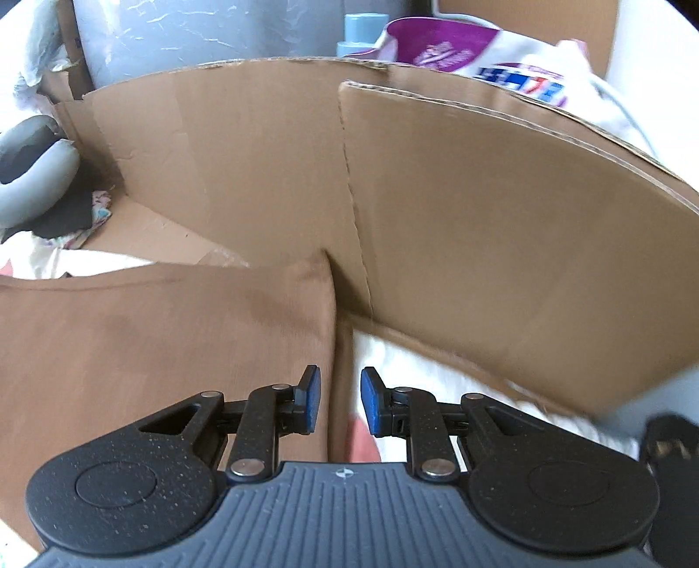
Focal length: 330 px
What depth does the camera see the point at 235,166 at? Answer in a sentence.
The depth of the point at 235,166 is 10.1 inches.

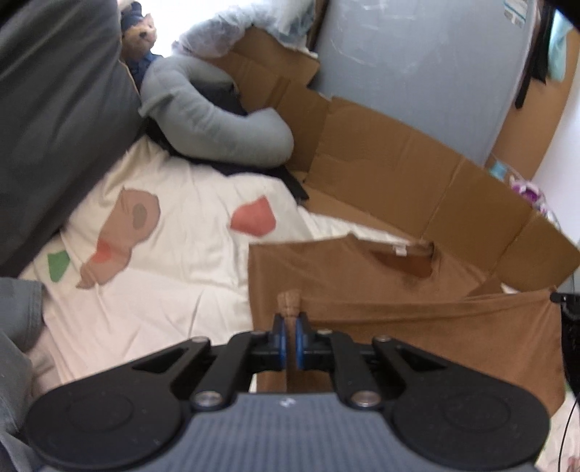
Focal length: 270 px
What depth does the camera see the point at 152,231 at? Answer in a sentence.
The depth of the point at 152,231 is 12.0 inches.

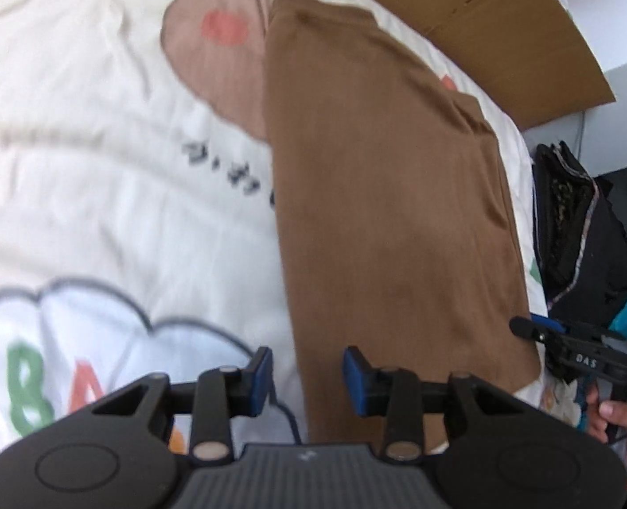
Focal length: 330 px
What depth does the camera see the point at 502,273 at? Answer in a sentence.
The depth of the point at 502,273 is 11.0 inches.

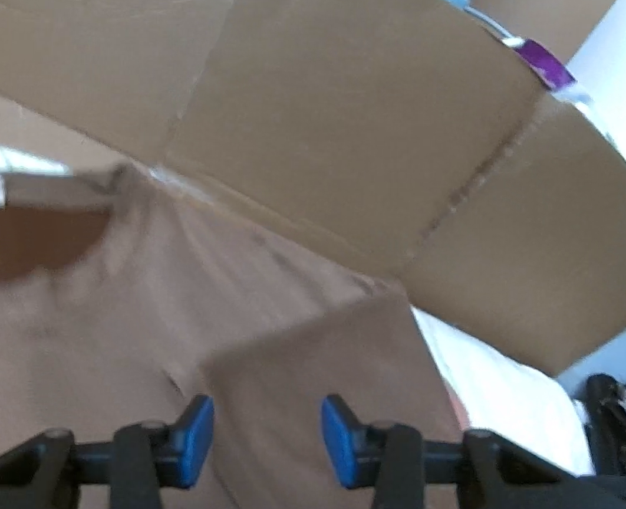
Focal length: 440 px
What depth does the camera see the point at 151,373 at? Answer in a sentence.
The depth of the point at 151,373 is 7.1 inches.

